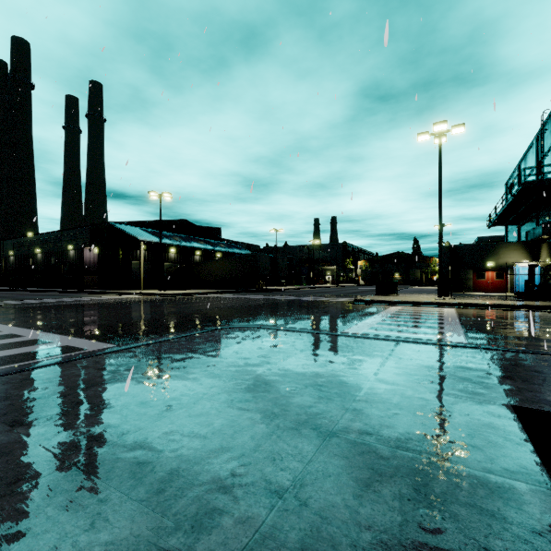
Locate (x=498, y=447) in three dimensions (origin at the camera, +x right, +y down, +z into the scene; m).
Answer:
(1.51, 1.16, 1.98)

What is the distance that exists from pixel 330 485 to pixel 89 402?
7.50 ft

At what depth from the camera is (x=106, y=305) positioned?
16.7 m

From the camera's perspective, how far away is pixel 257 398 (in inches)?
110

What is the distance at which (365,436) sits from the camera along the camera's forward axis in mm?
2118

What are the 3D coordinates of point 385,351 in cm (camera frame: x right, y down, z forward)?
(174, 122, 470)

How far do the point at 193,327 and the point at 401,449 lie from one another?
7.58 meters

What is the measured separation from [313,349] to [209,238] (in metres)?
46.9

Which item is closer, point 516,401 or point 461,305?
point 516,401

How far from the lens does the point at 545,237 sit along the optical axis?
76.0 ft

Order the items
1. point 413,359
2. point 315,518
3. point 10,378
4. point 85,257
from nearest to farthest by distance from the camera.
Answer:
point 315,518 < point 10,378 < point 413,359 < point 85,257

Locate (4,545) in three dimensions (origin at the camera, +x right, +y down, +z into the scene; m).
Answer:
(-1.16, 1.15, 1.22)

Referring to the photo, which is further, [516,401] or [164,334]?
[164,334]

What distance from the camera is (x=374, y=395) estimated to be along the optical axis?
2874 mm

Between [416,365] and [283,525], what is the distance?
3132mm

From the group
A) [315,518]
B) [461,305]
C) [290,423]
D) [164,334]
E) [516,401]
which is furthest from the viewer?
[461,305]

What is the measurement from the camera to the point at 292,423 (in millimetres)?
2307

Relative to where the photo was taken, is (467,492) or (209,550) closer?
(209,550)

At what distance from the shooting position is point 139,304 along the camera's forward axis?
17351mm

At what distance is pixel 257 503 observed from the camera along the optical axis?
1.47 metres

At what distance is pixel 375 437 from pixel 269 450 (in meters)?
0.78

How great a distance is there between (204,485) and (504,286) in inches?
1434

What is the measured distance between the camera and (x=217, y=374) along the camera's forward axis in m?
3.52
